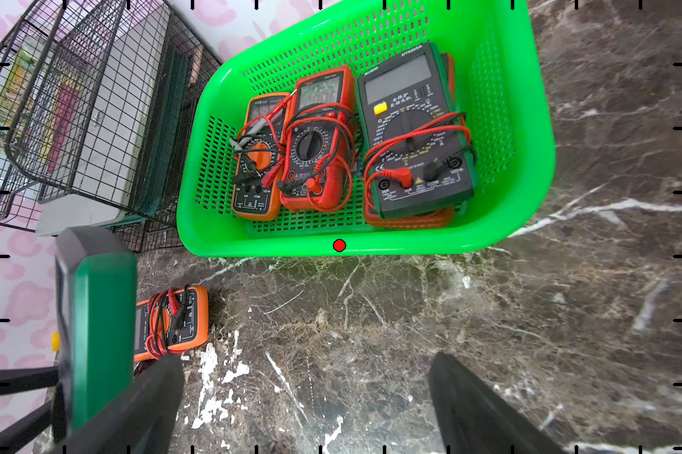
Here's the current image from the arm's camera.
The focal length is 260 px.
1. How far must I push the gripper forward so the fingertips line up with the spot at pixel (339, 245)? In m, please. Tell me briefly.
0.129 m more.
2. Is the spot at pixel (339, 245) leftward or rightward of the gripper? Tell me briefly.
The answer is right.
